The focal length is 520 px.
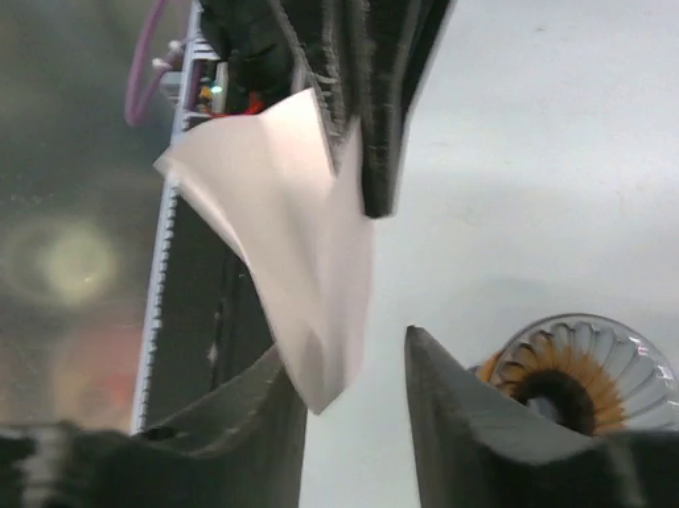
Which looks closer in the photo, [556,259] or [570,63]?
[556,259]

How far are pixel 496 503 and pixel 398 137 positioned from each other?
0.100m

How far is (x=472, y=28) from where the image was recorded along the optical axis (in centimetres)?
57.6

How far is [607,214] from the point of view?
0.505 meters

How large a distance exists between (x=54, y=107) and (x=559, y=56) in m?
0.546

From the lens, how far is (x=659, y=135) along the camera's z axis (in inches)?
20.84

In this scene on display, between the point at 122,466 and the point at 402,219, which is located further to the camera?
the point at 402,219

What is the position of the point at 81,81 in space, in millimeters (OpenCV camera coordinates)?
(-278, -186, 573)

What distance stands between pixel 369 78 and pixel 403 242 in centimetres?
39.3

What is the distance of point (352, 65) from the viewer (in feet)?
0.381

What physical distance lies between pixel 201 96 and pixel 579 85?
403 millimetres

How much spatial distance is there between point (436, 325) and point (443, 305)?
0.066 feet

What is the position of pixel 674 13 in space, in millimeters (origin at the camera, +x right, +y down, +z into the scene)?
(378, -271, 574)

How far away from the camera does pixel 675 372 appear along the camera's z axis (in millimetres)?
456

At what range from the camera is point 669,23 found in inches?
22.47

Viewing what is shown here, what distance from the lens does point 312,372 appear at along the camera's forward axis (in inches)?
5.25

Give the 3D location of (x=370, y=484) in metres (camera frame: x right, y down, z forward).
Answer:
(0.027, 0.202, 0.440)

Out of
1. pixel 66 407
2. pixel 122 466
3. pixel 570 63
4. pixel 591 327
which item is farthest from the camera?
pixel 570 63

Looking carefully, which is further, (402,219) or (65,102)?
(65,102)

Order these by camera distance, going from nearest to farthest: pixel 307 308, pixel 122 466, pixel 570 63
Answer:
pixel 122 466
pixel 307 308
pixel 570 63

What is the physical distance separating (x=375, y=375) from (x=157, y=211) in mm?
268

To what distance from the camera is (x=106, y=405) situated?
18.43 inches

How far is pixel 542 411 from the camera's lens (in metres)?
0.333
